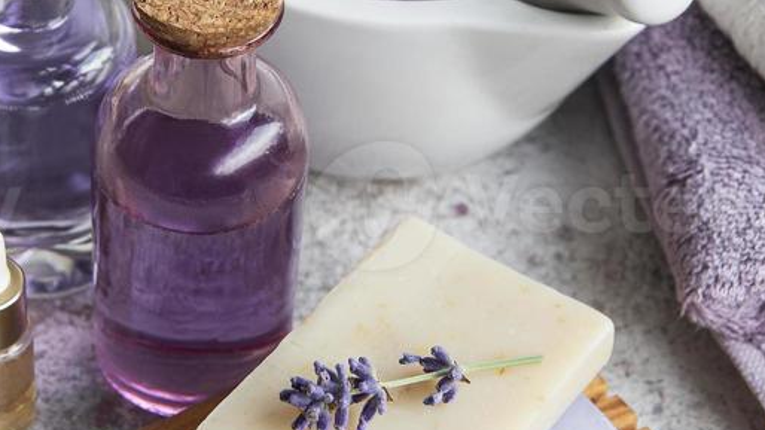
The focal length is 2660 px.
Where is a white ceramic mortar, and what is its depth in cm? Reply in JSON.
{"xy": [405, 48], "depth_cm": 63.5}
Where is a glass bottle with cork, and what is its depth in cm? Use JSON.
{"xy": [197, 179], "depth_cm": 60.1}
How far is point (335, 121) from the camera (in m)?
0.662
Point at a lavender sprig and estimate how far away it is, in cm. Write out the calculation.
Position in the image: (374, 392)
Edges: (285, 403), (541, 356)
Size in pixels = sqrt((541 - 285)^2 + (403 - 356)^2) = 260 px
Physical size ≈ 5.7 cm
Depth = focal length * physical size / size in pixels = 2660 * 5.7 / 260 = 58.3 cm
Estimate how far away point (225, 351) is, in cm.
63.4
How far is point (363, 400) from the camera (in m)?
0.589
